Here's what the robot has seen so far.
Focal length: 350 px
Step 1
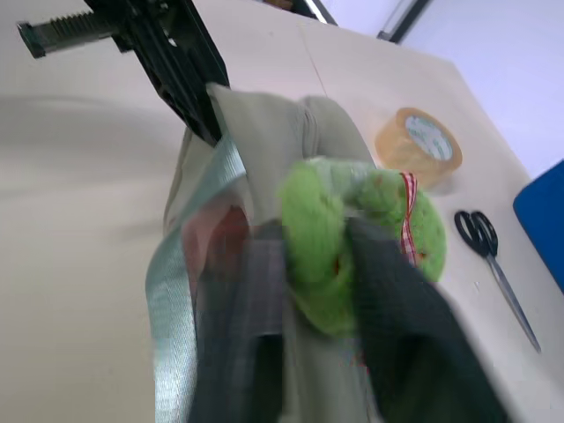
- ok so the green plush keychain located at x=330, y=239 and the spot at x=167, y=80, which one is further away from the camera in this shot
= spot at x=167, y=80
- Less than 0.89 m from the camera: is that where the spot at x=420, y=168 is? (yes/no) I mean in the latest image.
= yes
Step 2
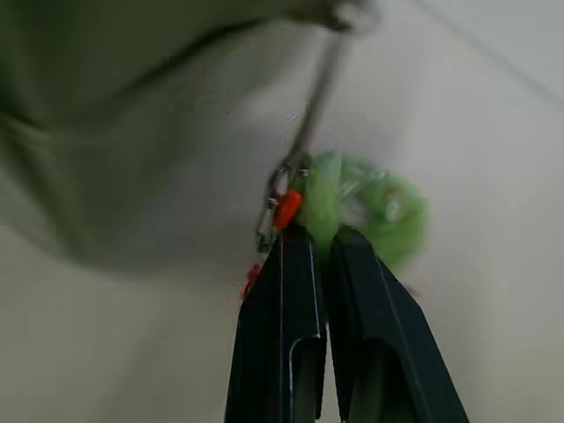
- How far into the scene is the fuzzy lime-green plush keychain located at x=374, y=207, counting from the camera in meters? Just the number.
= 0.117
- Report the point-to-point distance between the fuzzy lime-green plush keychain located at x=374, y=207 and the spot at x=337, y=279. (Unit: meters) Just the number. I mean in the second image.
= 0.052
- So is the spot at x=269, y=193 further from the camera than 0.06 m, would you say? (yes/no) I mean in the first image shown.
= yes
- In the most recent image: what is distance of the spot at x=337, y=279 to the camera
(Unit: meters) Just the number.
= 0.071
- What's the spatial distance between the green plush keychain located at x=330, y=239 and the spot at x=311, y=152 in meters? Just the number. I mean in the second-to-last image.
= 0.060
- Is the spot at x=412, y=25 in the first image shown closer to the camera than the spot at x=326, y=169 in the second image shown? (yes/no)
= no
